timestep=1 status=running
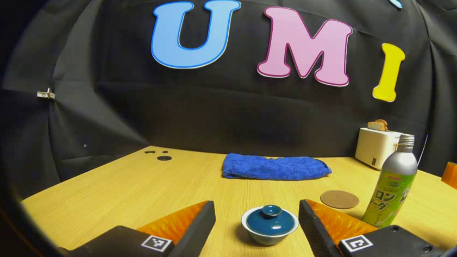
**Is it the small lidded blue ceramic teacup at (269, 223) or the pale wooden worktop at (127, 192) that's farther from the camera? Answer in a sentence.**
The more distant is the pale wooden worktop.

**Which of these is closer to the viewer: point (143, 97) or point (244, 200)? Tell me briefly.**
Looks like point (244, 200).

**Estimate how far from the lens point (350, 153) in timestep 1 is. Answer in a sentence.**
It's 653 mm away.

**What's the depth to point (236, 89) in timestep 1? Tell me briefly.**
Approximately 604 mm.

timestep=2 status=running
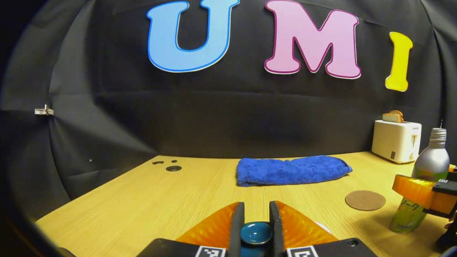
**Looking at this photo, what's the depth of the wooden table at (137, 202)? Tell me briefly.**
About 321 mm.

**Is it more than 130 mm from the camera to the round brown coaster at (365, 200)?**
Yep.

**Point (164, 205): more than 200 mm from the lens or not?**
Yep.

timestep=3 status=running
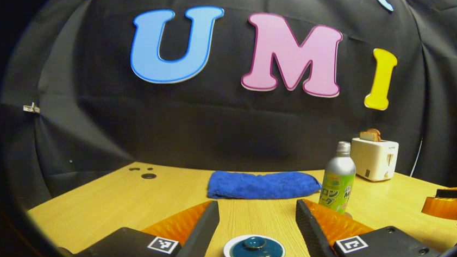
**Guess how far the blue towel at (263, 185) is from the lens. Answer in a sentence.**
Its depth is about 486 mm.

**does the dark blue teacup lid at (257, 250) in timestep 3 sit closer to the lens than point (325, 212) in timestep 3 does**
Nope.

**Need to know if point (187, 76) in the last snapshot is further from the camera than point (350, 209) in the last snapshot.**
Yep.

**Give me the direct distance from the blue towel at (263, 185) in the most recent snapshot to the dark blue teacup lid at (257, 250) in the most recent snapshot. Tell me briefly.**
Straight line: 335 mm.

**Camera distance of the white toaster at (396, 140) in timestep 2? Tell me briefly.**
Roughly 395 mm.

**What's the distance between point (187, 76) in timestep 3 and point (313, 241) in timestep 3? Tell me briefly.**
Roughly 573 mm in a straight line.

